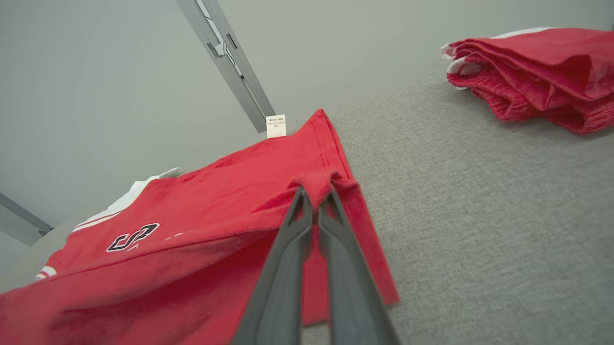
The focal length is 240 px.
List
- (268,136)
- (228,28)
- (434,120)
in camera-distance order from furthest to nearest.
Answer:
(228,28) → (268,136) → (434,120)

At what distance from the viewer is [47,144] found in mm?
696

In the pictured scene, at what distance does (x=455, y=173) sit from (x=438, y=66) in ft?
0.743

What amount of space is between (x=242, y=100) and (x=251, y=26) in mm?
184

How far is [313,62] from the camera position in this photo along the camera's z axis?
23.68 inches

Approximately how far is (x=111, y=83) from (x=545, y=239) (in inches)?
33.42

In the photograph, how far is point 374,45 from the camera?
578 millimetres

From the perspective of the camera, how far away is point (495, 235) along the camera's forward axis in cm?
13.4

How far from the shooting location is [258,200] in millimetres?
229

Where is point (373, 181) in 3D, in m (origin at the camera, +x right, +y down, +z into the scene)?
(0.055, 0.008, 0.198)

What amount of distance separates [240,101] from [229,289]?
0.583 metres

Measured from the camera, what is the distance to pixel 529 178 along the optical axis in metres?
0.150

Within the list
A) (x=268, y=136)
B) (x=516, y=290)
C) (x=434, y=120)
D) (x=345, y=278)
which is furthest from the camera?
(x=268, y=136)

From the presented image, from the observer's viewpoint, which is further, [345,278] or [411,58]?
[411,58]

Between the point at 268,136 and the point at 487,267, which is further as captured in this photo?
the point at 268,136

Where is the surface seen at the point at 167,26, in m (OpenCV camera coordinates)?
(-0.326, -0.340, 0.538)

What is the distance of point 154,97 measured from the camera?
0.637 metres

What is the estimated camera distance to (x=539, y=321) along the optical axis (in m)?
0.102

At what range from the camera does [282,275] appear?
65 mm

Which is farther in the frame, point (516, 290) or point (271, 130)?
point (271, 130)

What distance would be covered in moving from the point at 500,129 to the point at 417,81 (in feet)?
0.500

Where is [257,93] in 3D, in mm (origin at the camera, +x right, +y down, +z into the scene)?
(-136, -215, 644)

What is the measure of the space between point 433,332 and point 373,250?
0.050 meters
